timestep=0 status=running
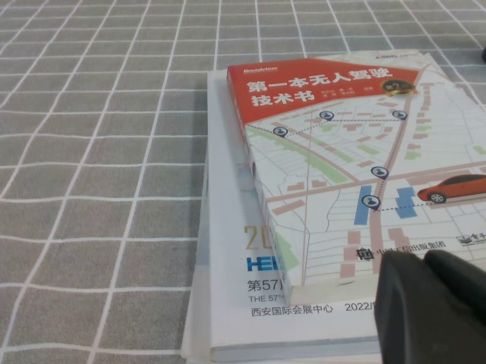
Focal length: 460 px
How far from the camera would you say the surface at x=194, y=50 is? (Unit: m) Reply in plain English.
The image puts the surface at x=194, y=50 at a depth of 0.517 m.
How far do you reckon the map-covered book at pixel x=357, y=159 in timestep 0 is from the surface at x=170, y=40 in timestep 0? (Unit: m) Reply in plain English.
The segment joining the map-covered book at pixel x=357, y=159 in timestep 0 and the surface at x=170, y=40 in timestep 0 has a length of 0.327 m.
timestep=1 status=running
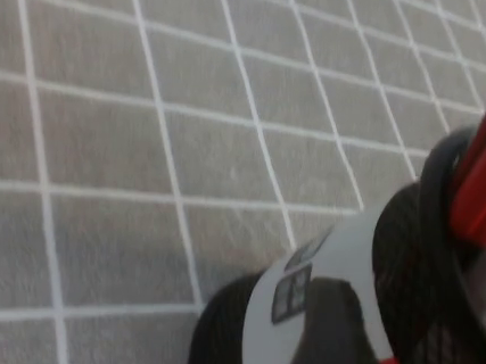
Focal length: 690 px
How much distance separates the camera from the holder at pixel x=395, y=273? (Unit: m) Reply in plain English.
The camera sees the holder at pixel x=395, y=273 at a depth of 0.150 m.
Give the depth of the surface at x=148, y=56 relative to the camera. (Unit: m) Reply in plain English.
The range from the camera to the surface at x=148, y=56 is 0.267 m.
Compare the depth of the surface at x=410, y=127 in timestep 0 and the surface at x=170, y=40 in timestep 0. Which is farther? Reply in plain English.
For the surface at x=410, y=127 in timestep 0 versus the surface at x=170, y=40 in timestep 0, the deeper object is the surface at x=170, y=40 in timestep 0.
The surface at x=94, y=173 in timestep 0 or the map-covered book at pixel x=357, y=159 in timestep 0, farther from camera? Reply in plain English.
Of the surface at x=94, y=173 in timestep 0 and the map-covered book at pixel x=357, y=159 in timestep 0, the more remote from the camera is the surface at x=94, y=173 in timestep 0.
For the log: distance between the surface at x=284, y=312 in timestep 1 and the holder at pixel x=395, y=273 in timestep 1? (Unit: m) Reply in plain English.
The Euclidean distance from the surface at x=284, y=312 in timestep 1 to the holder at pixel x=395, y=273 in timestep 1 measures 0.044 m.
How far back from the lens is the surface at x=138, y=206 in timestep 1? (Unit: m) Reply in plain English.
From where the picture was taken, the surface at x=138, y=206 in timestep 1 is about 0.227 m away.
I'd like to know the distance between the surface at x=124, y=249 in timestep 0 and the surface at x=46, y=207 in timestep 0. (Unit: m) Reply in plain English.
The 3D distance between the surface at x=124, y=249 in timestep 0 and the surface at x=46, y=207 in timestep 0 comes to 0.075 m.
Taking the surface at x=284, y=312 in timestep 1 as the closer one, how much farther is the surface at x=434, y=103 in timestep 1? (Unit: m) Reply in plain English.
The additional distance from the camera to the surface at x=434, y=103 in timestep 1, beyond the surface at x=284, y=312 in timestep 1, is 0.203 m.
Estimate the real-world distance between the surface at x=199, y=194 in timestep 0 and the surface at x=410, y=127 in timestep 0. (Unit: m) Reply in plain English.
Between the surface at x=199, y=194 in timestep 0 and the surface at x=410, y=127 in timestep 0, the distance is 0.156 m.
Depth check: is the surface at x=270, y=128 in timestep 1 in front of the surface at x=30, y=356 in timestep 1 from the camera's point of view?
Nope.
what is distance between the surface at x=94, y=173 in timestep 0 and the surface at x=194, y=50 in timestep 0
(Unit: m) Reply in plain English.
The surface at x=194, y=50 in timestep 0 lies at a distance from the surface at x=94, y=173 in timestep 0 of about 0.227 m.
